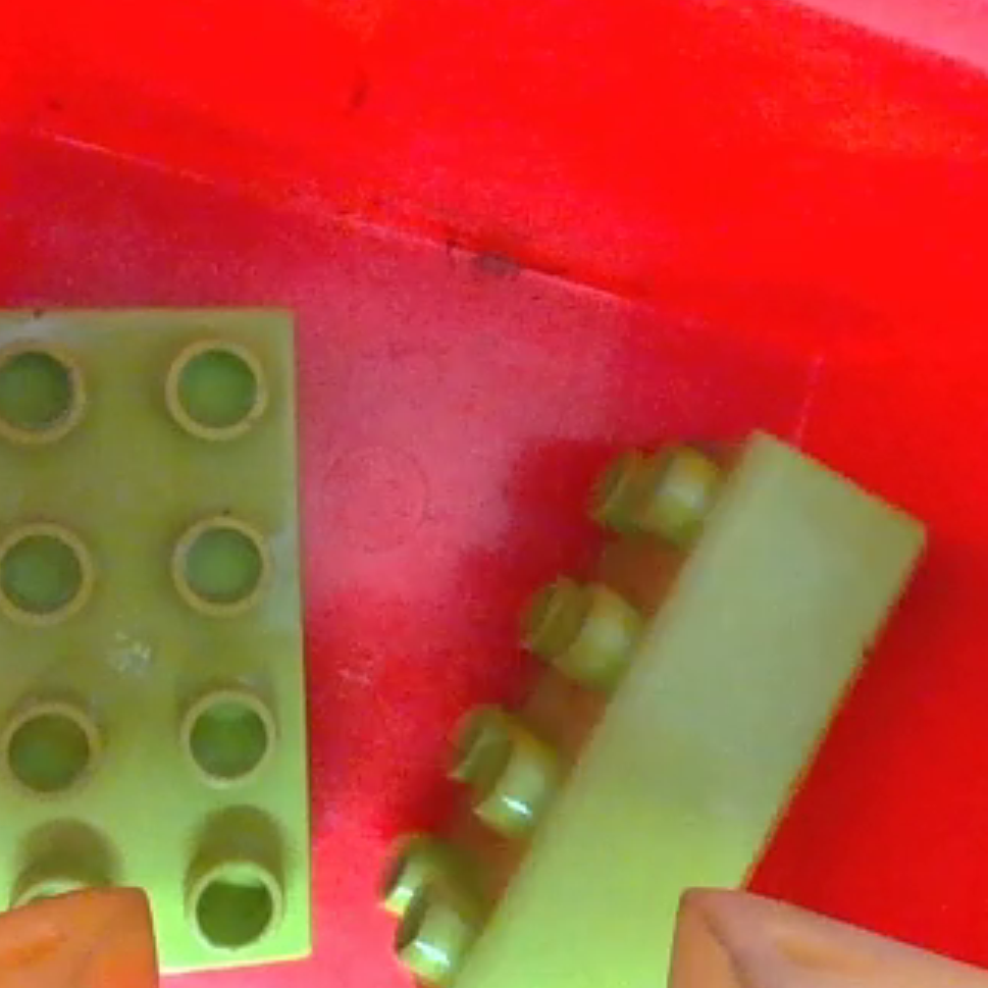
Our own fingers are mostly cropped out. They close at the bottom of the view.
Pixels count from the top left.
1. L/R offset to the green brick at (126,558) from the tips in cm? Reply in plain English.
The arm's lateral step to align the jaws with the green brick at (126,558) is 2.8 centimetres to the left.
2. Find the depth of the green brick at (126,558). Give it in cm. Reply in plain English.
The camera sees the green brick at (126,558) at a depth of 11.5 centimetres.
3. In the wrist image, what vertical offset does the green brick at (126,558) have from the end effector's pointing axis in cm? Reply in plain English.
The up/down move of the end effector in its own frame that lines it up with the green brick at (126,558) is 1.8 centimetres up.
